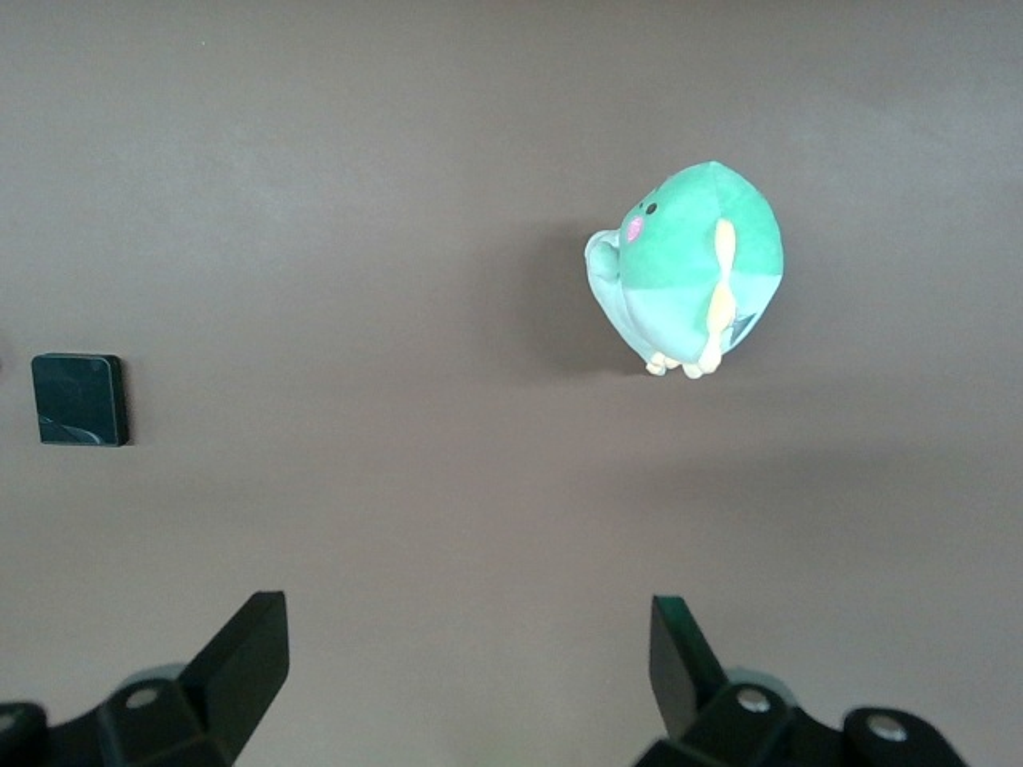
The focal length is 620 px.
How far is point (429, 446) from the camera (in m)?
0.579
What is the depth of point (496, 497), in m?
0.589
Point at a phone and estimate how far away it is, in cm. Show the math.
Location: (80, 400)
Edge pixels: (79, 353), (79, 445)
Apparent span = 445 - 353 = 92 px
True span: about 8.5 cm
Depth = focal length * true span / apparent span = 620 * 8.5 / 92 = 57.3 cm
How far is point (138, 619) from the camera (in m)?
0.618
